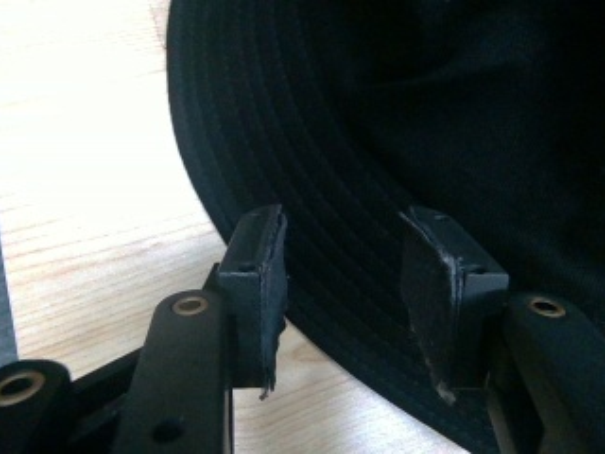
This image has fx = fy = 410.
distant one of pixel (91,25), the stitched brim at (331,142)	Pixel (91,25)
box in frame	False
depth to pixel (314,337)	156 millimetres
camera depth of pixel (309,401)	153 millimetres
